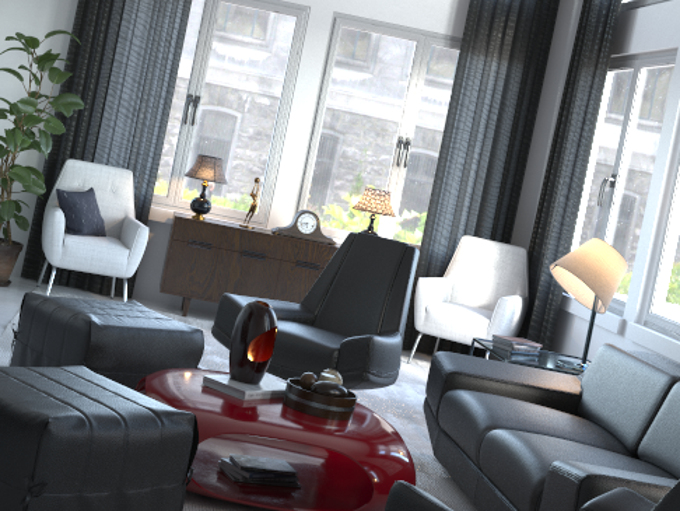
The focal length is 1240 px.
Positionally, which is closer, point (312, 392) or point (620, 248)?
point (312, 392)

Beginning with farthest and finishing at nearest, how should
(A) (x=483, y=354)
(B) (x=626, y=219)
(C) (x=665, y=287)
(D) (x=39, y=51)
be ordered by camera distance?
(A) (x=483, y=354)
(D) (x=39, y=51)
(B) (x=626, y=219)
(C) (x=665, y=287)

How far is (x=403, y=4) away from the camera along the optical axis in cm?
812

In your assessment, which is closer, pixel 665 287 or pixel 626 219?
pixel 665 287

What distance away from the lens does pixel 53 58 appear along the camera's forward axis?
7278 mm

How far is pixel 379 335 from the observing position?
5736 millimetres

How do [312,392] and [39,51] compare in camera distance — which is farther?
[39,51]

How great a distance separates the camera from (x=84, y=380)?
363cm

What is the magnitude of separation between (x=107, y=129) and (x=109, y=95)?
8.5 inches

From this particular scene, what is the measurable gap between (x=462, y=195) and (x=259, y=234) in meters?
1.41

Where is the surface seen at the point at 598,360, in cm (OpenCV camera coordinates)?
(104, 42, 520)

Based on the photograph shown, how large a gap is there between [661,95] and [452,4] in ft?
5.73

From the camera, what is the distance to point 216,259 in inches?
300

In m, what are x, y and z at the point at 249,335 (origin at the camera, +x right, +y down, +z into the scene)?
(-0.31, 0.27, 4.23)

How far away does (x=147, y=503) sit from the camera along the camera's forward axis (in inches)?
134

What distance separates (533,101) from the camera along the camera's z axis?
26.9 ft

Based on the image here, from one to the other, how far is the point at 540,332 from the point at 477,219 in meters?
0.92

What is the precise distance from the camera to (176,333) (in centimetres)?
491

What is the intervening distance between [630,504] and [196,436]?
1173mm

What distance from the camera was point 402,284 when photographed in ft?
19.3

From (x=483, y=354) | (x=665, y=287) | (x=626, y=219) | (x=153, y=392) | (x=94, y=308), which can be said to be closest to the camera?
(x=153, y=392)

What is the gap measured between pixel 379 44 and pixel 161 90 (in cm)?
148

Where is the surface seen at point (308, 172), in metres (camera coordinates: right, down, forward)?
(-0.21, -0.54, 8.14)
